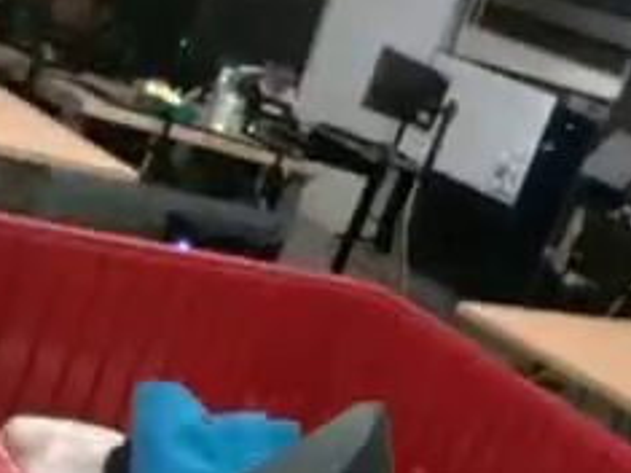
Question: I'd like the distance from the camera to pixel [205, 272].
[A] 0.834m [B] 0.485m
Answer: A

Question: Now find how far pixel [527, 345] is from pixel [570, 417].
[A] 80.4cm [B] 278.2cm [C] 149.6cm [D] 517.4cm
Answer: C

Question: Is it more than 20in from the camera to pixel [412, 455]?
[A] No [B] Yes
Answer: B

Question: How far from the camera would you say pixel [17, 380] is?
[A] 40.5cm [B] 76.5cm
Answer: B

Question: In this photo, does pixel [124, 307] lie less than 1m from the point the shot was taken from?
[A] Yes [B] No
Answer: A

